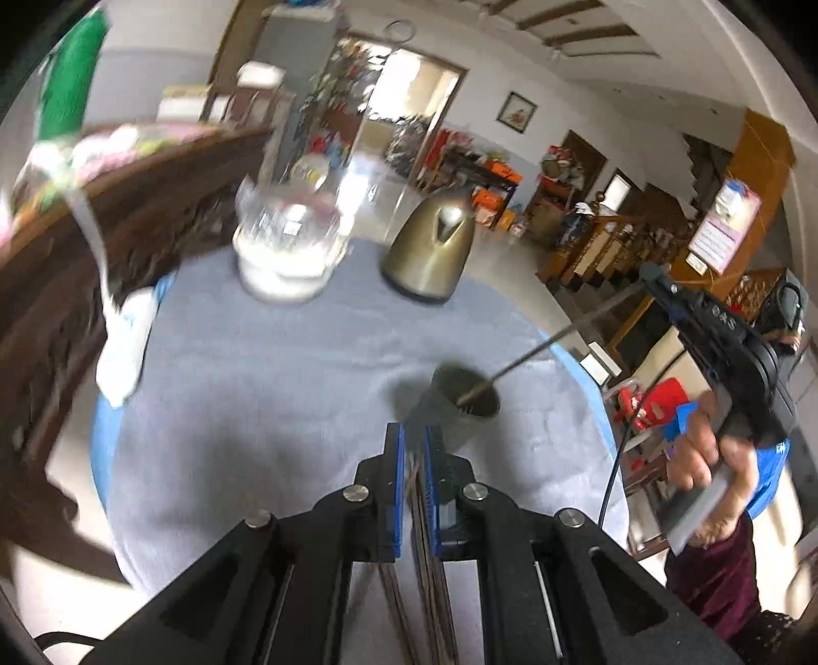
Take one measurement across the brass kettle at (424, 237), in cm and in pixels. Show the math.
True size ≈ 13.5 cm
Opposite edges: (401, 227), (468, 256)
Size in pixels = sqrt((468 - 401)^2 + (256 - 227)^2) = 73 px
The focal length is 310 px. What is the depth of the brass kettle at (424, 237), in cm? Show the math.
Depth = focal length * true size / size in pixels = 310 * 13.5 / 73 = 57.3 cm
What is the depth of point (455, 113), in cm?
345.6
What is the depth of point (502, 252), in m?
3.296
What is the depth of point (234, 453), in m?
0.266
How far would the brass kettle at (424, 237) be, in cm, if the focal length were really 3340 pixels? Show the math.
Depth = focal length * true size / size in pixels = 3340 * 13.5 / 73 = 617.7 cm
